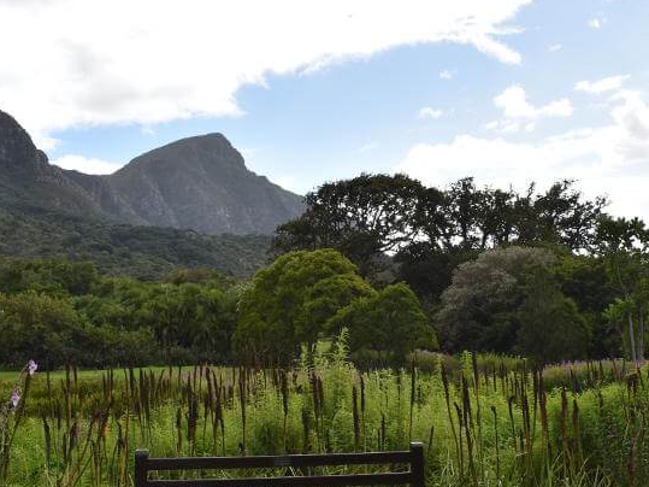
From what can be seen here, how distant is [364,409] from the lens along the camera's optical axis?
16.4ft

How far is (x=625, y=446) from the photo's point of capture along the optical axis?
468cm

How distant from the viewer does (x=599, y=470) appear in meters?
4.89

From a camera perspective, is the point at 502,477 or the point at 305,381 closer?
the point at 502,477

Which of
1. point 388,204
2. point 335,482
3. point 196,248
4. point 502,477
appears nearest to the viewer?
point 335,482

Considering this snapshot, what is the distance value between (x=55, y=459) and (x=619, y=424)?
3930 millimetres

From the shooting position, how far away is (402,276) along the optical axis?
3552 cm

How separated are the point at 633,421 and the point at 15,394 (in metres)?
3.47

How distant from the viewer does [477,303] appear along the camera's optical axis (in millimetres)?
26984

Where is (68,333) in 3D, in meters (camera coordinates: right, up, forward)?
(-6.99, -2.48, 23.21)

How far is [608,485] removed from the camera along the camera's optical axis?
4.47m

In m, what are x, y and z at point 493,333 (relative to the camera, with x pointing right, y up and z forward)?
(5.39, -2.88, 25.41)

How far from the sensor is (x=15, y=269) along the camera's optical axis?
3176 centimetres

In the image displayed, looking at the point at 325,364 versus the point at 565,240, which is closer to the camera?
the point at 325,364

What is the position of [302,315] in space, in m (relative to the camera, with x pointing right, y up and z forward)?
(-0.54, -1.92, 21.76)

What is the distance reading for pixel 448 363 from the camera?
16.9 meters

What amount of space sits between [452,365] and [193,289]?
55.8ft

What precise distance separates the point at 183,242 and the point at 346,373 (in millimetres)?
57931

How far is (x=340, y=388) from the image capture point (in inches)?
240

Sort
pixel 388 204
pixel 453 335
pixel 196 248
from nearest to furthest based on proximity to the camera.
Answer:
pixel 453 335, pixel 388 204, pixel 196 248

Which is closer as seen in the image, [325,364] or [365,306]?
[325,364]

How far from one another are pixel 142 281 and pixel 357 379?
119 ft

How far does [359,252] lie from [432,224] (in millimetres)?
3973
